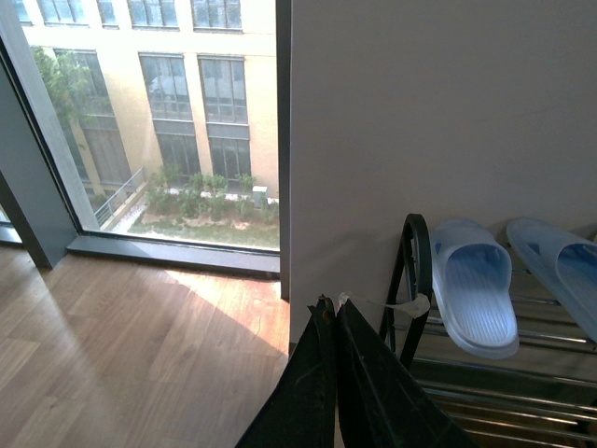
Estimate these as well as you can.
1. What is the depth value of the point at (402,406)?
Roughly 2.4 inches.
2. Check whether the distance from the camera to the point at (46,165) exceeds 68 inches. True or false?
False.
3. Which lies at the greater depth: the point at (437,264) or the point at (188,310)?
The point at (188,310).
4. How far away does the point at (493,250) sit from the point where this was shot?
Roughly 17.6 inches.
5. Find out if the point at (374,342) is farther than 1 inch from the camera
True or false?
True.
